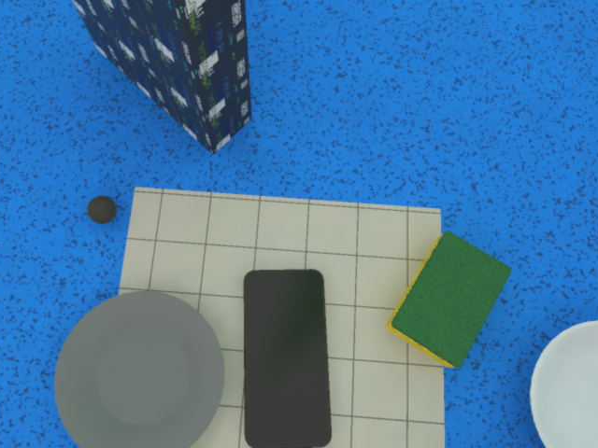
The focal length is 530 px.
Give me the depth of the sponge near (448, 300). I need it in inches.
Close to 18.9 inches.
Could you estimate how far the ball near (102, 209) is from the camera, in inches?
That's 19.2 inches.
Looking at this photo, what's the depth of the phone near (286, 359), in inches?
It's about 18.8 inches away.
Give me the depth of the plate near (139, 374). I need it in inches.
It's roughly 18.5 inches from the lens.
Please identify which of the spot at pixel (385, 117) and the spot at pixel (197, 25) is nearest the camera.
The spot at pixel (197, 25) is closer.
